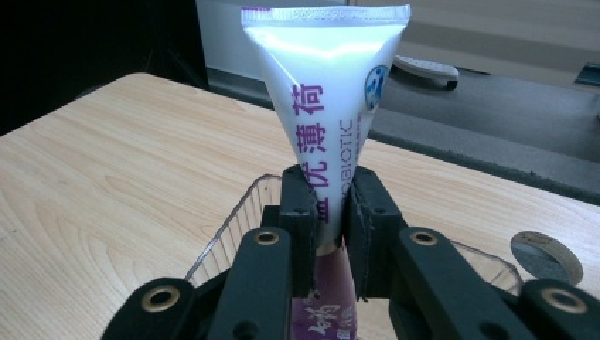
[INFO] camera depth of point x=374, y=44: 8 cm.
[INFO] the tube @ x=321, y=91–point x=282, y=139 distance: 28 cm.
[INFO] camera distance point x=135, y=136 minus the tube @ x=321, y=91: 28 cm.
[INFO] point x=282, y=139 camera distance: 36 cm.
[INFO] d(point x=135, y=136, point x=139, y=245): 16 cm.
